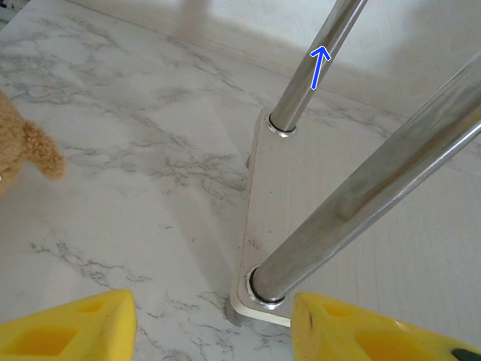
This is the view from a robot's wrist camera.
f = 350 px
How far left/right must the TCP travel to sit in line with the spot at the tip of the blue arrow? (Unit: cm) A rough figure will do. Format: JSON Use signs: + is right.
{"right_cm": 8}
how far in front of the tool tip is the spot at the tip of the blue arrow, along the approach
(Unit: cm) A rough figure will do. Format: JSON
{"estimate_cm": 21}
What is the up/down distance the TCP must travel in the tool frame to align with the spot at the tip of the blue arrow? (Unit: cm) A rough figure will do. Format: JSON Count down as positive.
{"down_cm": -4}
